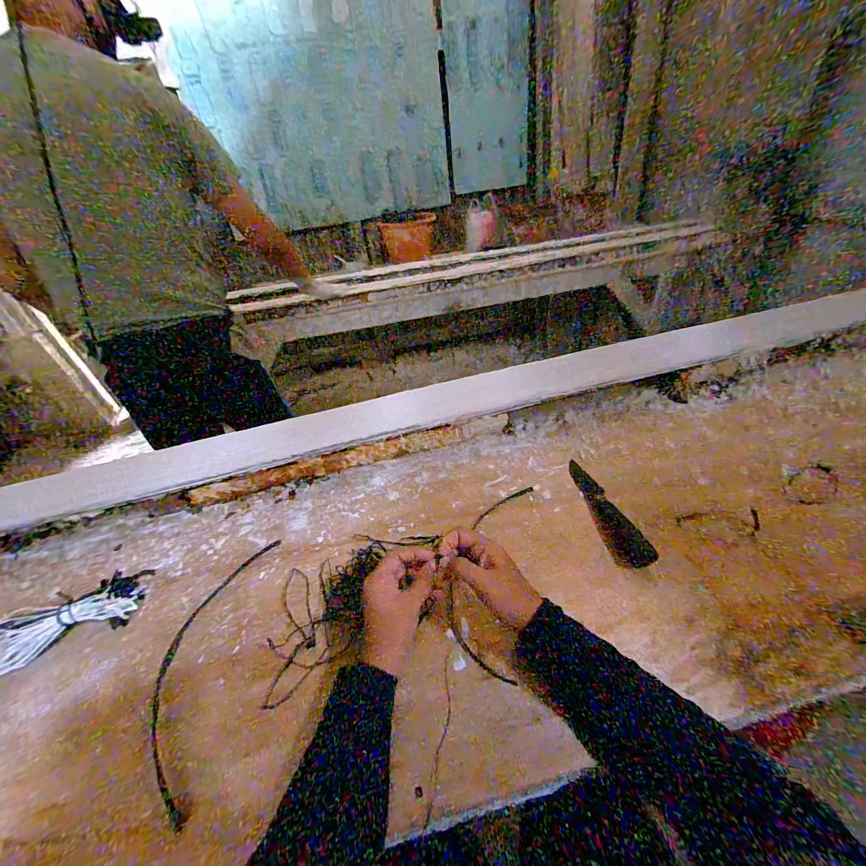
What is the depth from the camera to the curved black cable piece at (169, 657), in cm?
43.5
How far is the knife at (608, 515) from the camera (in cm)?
52.1
